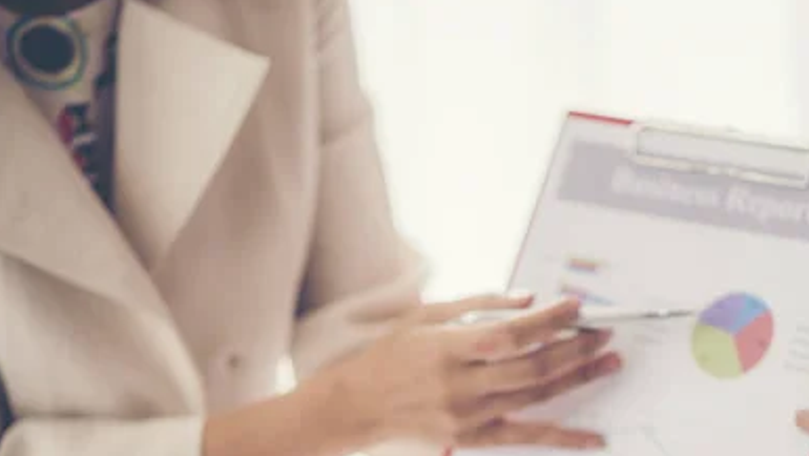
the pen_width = 10 millimeters
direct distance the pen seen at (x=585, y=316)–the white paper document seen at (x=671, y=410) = 67 millimeters
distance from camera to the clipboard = 928 millimeters
